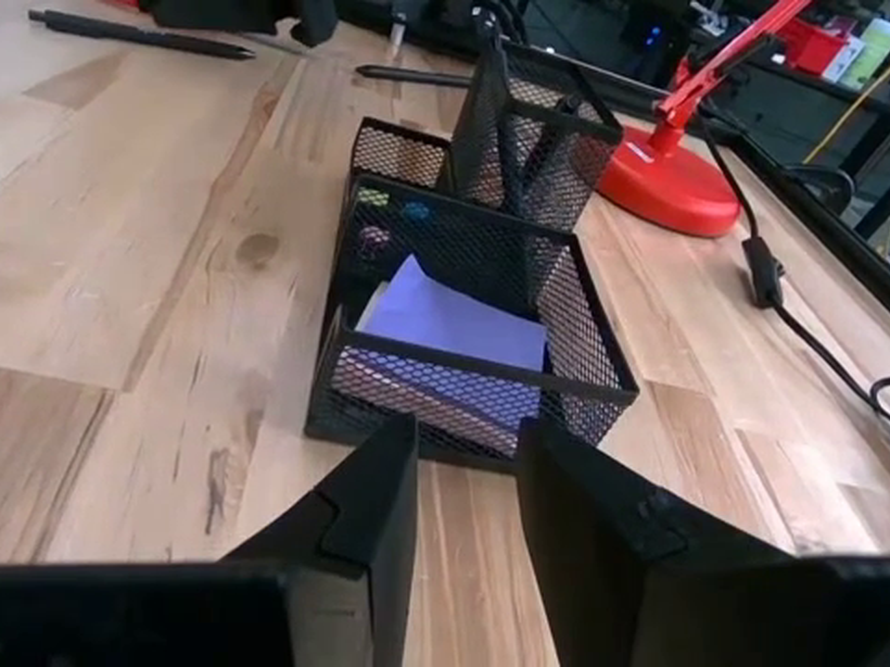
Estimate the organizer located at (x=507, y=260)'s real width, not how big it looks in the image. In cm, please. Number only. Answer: 12.8
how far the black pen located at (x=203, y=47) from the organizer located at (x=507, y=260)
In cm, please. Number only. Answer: 30.9
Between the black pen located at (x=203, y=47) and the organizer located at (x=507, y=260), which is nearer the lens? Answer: organizer
